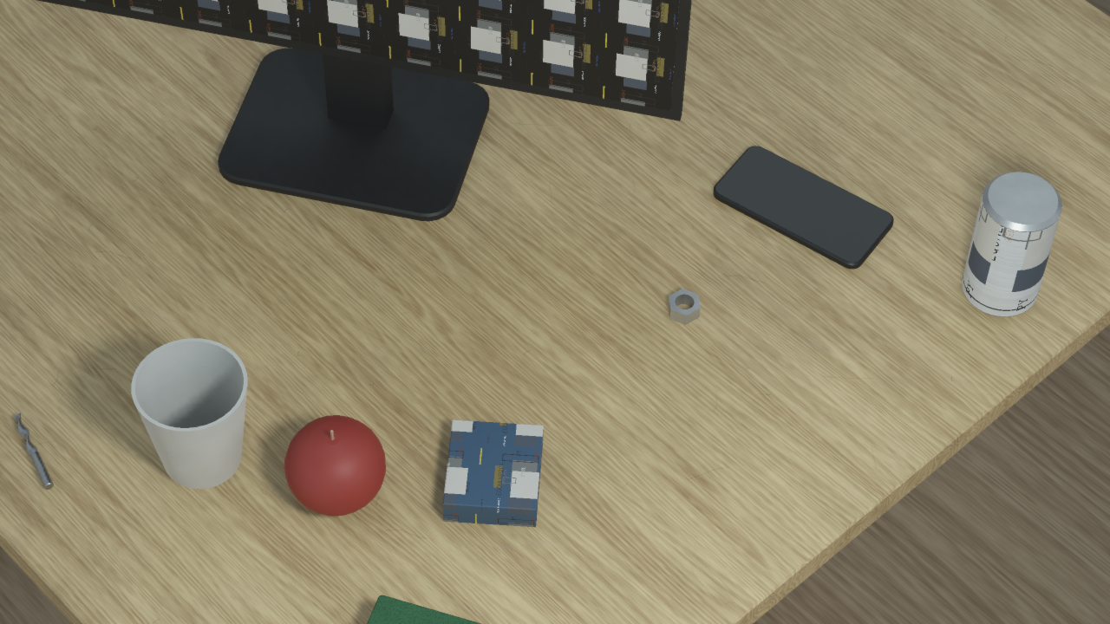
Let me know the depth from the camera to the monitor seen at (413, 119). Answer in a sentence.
Along the camera's viewing axis, the monitor seen at (413, 119) is 2.15 meters out.
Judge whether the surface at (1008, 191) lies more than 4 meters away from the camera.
No
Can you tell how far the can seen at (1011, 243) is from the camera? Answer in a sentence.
From the viewpoint of this photo, the can seen at (1011, 243) is 1.95 meters away.
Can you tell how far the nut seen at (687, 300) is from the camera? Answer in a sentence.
The camera sees the nut seen at (687, 300) at a depth of 2.03 meters.
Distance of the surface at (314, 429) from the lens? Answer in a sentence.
In this image, the depth of the surface at (314, 429) is roughly 1.86 meters.
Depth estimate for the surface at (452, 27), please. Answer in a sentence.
Judging by eye, the surface at (452, 27) is 2.00 meters from the camera.
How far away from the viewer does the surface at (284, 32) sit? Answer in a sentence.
The surface at (284, 32) appears at a camera distance of 2.06 meters.
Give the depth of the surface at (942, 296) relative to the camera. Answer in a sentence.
In this image, the depth of the surface at (942, 296) is roughly 2.05 meters.
